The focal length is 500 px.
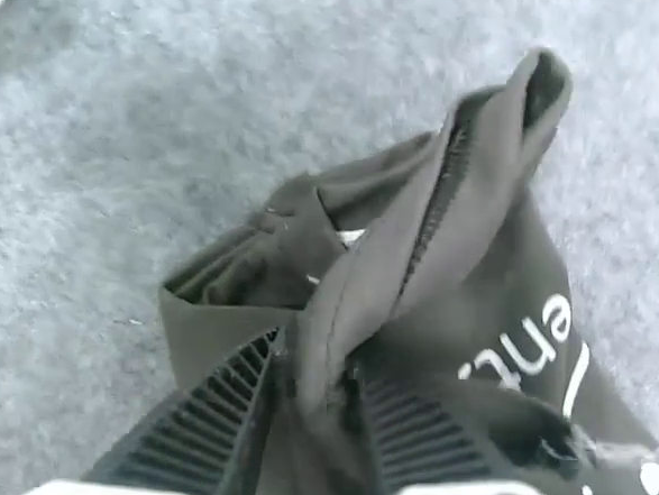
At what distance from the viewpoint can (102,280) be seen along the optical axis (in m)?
0.165

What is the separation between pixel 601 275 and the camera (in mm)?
199

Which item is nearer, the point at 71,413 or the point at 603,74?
the point at 71,413

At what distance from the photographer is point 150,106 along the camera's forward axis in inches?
6.85

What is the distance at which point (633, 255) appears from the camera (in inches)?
7.97

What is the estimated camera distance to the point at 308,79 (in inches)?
7.34

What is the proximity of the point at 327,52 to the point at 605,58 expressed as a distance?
0.119 meters

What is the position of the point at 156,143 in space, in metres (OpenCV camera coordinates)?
(-0.058, -0.035, 0.173)

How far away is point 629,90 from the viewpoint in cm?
21.2

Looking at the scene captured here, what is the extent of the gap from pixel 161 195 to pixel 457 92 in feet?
0.386

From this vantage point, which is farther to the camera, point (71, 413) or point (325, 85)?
point (325, 85)

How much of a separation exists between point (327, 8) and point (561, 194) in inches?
4.56

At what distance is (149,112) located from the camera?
17.4 cm

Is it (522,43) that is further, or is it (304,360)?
(522,43)

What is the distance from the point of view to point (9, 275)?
160 mm

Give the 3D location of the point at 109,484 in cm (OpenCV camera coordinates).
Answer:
(-3.3, 3.6, 7.7)

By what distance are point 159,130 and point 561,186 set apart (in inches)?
6.03
